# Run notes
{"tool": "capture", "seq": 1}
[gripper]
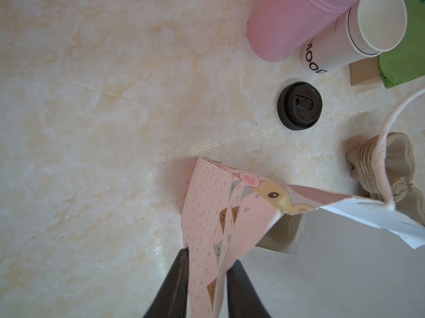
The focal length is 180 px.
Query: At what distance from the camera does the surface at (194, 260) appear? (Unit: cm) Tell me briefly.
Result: 15.3 cm from the camera.
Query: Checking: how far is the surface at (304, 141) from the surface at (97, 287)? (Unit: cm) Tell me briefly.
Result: About 47.7 cm.
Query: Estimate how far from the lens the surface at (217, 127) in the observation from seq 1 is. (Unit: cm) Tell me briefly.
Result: 34.5 cm from the camera.
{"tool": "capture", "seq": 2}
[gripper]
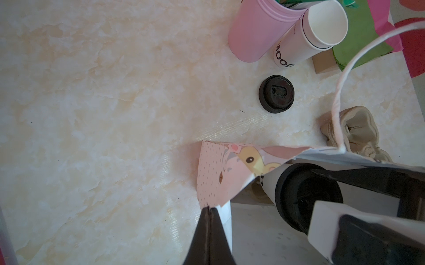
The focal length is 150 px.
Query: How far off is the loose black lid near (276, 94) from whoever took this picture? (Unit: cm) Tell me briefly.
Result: The loose black lid near (276, 94) sits about 36.2 cm away.
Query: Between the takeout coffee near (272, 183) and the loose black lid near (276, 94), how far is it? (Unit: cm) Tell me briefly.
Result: 22.1 cm or so.
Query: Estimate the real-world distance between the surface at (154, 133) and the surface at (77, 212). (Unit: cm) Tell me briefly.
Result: The distance is about 20.7 cm.
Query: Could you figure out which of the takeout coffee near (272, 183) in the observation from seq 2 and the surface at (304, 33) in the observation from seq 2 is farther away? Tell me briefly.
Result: The surface at (304, 33) in the observation from seq 2 is the farther one.
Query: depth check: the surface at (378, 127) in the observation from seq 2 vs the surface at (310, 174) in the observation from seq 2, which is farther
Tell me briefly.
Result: The surface at (378, 127) in the observation from seq 2, I'd say.
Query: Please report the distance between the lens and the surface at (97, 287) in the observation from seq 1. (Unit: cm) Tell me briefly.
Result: Its depth is about 31.3 cm.
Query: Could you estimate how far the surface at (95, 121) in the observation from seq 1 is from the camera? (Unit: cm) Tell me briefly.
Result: Its depth is about 29.6 cm.
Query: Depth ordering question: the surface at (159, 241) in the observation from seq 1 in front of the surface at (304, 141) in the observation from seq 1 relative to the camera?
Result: yes
